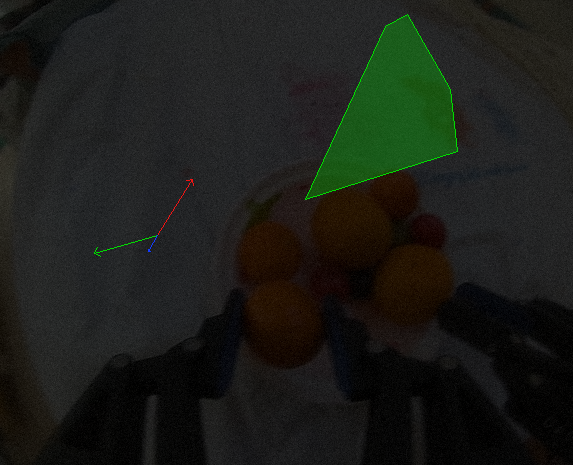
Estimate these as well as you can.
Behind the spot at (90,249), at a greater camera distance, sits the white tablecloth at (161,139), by 0.048 m.
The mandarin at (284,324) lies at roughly 0.096 m from the camera.
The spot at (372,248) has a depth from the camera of 0.166 m.
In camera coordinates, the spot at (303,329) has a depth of 0.097 m.
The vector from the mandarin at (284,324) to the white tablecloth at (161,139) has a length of 0.212 m.
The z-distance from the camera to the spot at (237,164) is 0.215 m.
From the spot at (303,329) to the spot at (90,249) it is 0.188 m.
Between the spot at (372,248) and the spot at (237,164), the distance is 0.135 m.
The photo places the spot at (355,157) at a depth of 0.235 m.
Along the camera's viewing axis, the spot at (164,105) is 0.226 m out.
